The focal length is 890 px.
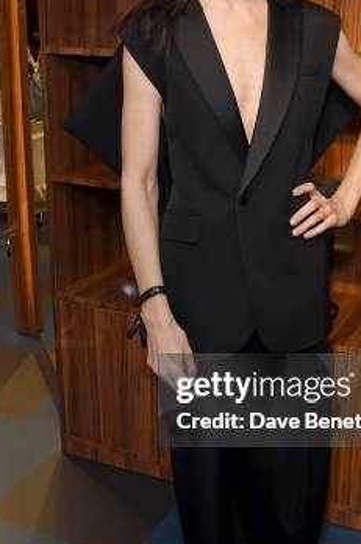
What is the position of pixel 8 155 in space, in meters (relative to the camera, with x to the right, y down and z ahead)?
(-0.72, -0.49, 3.80)

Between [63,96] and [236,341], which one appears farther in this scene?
[63,96]

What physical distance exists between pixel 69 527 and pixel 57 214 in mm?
946

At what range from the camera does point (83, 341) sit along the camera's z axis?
2882mm

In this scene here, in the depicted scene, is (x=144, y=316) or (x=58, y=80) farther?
(x=58, y=80)

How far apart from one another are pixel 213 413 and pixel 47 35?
1.26 m

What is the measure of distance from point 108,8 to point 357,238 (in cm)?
110

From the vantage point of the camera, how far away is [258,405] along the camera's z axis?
2130mm

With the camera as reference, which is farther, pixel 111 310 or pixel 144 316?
pixel 111 310

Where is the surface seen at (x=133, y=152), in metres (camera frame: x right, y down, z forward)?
(-0.10, -0.26, 1.94)

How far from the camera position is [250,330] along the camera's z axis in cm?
197

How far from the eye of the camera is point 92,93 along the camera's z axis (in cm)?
204

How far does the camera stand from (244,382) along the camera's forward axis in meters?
2.07

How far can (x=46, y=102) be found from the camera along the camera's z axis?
2.69 m

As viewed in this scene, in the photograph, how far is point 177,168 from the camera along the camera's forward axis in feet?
6.33

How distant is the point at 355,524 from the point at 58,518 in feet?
2.91

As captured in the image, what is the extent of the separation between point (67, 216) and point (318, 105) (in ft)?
3.77

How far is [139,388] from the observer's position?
2.84m

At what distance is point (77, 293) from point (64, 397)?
373mm

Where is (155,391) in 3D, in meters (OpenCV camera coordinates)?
(-0.08, 0.37, 2.81)

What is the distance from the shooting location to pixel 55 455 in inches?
121
